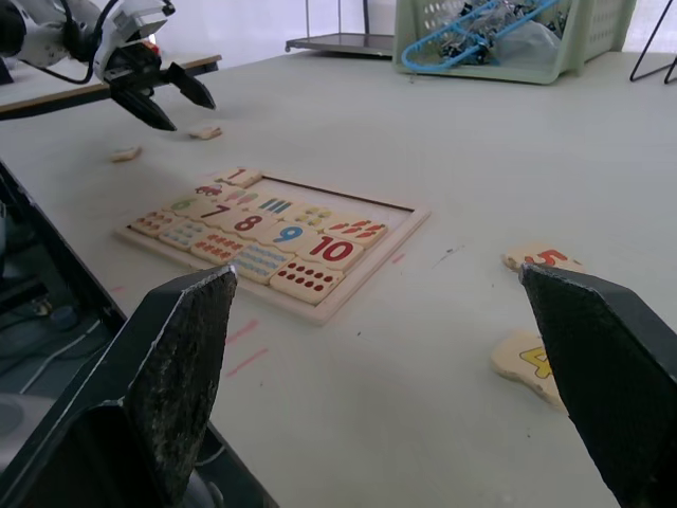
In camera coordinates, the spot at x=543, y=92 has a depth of 0.48 meters.
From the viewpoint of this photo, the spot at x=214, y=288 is 0.09 meters away.
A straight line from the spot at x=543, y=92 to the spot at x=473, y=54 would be 0.15 meters long.
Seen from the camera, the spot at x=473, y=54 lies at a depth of 0.59 meters.
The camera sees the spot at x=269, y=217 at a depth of 0.30 meters.
